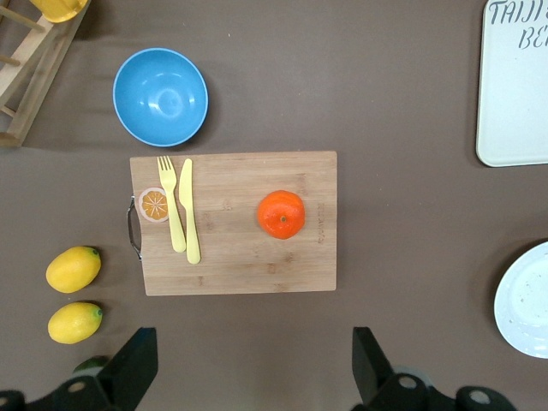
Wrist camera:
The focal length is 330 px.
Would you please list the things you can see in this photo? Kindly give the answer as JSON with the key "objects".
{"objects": ["blue bowl", "wooden cutting board", "yellow fork", "yellow knife", "orange slice", "round orange-red fruit", "two lemons", "white plate", "white rectangular tray or board with lettering", "wooden rack", "yellow item on the rack", "dark green object partly hidden by the gripper", "black gripper fingers"]}
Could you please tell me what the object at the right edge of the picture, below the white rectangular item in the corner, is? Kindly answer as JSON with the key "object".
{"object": "white round plate"}
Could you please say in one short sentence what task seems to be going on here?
A gripper appears to be positioned over a table to handle or arrange fruit and kitchenware.
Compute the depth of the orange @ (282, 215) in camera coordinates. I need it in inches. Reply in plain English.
19.2 inches, roughly.
